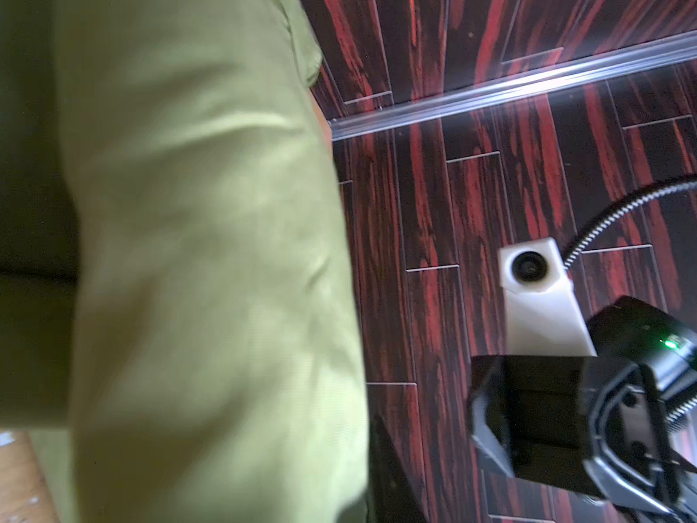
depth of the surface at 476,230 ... 63.4 cm
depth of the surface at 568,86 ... 63.7 cm
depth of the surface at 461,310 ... 61.6 cm
